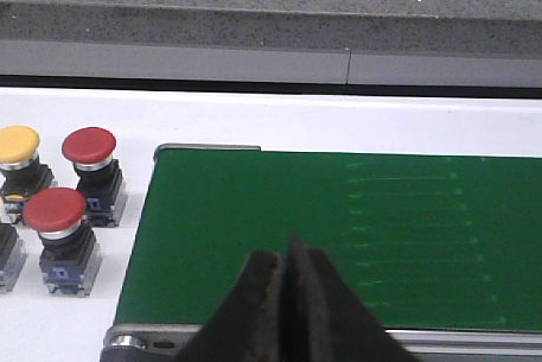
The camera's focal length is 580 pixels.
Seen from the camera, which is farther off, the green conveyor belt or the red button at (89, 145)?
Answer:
the red button
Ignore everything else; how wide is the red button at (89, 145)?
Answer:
1.5 inches
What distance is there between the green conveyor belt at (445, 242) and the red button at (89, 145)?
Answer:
10.3 inches
